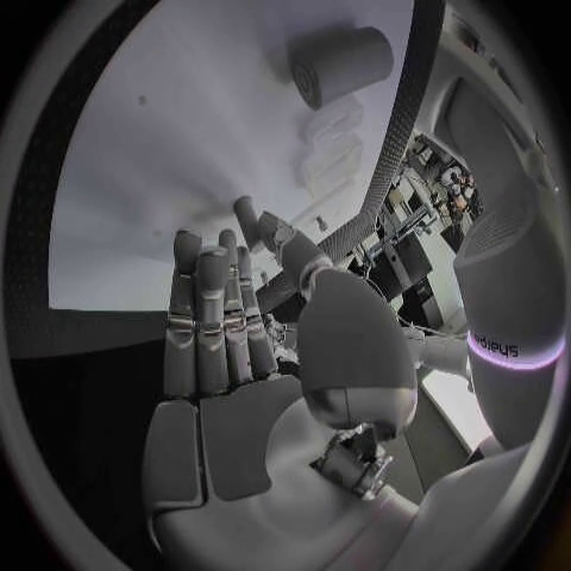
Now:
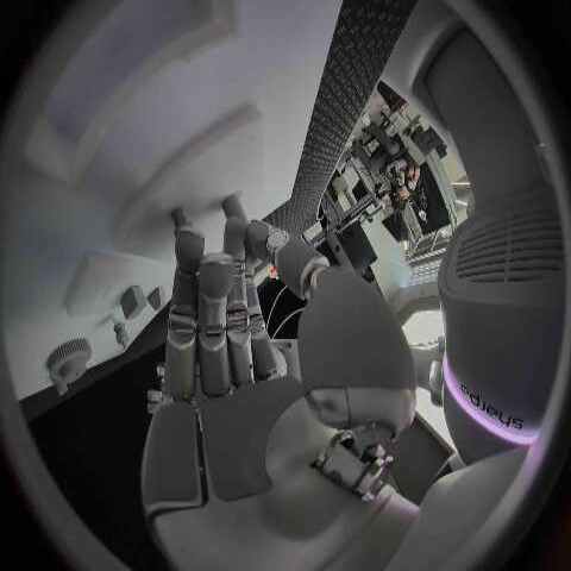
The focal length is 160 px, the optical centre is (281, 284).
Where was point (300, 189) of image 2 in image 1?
[363, 203]
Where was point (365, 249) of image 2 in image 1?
[421, 259]
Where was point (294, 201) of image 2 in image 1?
[360, 214]
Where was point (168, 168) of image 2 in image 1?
[322, 198]
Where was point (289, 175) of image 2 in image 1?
[360, 200]
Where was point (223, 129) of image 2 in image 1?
[341, 186]
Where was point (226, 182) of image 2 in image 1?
[335, 205]
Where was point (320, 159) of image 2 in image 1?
[377, 188]
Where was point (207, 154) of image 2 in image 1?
[334, 194]
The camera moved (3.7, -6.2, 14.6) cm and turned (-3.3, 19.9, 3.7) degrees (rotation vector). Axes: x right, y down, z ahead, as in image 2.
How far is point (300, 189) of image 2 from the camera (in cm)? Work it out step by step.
In image 1: (363, 203)
Lens distortion: too large to triangulate
Depth ≈ 24.2 cm
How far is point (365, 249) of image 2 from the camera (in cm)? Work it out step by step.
In image 1: (421, 259)
Lens distortion: too large to triangulate
Depth ≈ 121.3 cm
